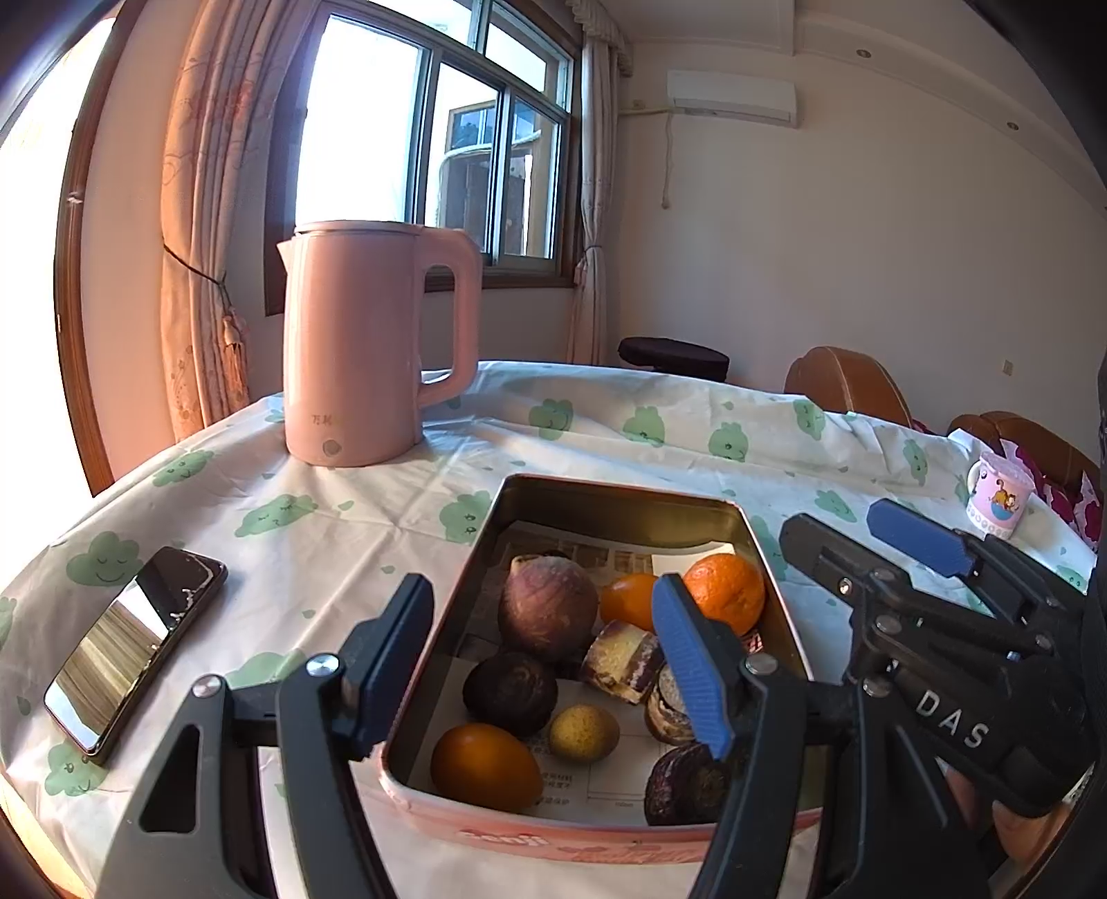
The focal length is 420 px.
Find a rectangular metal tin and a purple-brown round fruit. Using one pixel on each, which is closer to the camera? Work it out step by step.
Rectangular metal tin: at (623, 495), depth ≈ 25.7 cm
Purple-brown round fruit: at (547, 609), depth ≈ 16.6 cm
Depths: 16.6 < 25.7
Closer: purple-brown round fruit
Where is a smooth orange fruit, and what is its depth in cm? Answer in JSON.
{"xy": [486, 766], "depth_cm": 11.1}
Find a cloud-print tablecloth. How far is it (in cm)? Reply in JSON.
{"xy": [623, 429], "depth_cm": 42.8}
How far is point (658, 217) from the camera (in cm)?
215.8
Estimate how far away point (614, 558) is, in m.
0.26
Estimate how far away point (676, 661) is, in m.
0.09
